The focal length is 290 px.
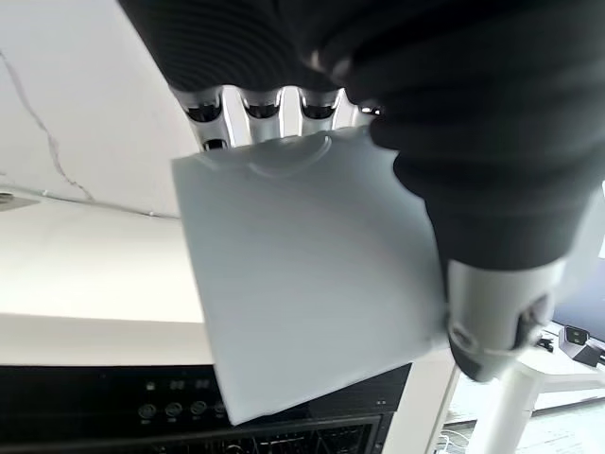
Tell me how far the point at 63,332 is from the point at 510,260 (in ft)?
1.021

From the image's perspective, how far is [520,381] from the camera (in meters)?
0.512

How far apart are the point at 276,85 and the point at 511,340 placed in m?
0.092

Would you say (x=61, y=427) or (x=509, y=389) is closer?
(x=61, y=427)

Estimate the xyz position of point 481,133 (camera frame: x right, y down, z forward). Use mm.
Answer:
(28, -18, 48)

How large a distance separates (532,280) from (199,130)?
0.426 ft

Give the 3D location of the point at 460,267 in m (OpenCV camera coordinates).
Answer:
(0.037, 0.006, 0.072)

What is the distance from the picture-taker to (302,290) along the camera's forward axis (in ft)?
0.288

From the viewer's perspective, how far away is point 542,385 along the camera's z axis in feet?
1.646

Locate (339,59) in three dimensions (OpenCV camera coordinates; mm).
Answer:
(6, -36, 58)

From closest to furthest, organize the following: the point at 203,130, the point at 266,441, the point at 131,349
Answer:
1. the point at 203,130
2. the point at 131,349
3. the point at 266,441

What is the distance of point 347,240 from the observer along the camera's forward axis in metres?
0.092

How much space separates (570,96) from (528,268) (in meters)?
0.035

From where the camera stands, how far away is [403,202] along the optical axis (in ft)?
0.313

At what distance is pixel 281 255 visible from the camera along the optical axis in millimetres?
89

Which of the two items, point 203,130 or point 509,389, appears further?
point 509,389

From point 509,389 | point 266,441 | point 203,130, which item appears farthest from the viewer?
point 509,389

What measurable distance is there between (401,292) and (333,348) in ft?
0.088

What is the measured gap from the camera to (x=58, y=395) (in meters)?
0.271

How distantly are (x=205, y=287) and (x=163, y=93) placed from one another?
79.6cm

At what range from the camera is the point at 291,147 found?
101 mm

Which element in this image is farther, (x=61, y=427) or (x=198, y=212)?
(x=61, y=427)

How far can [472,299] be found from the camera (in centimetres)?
7.4
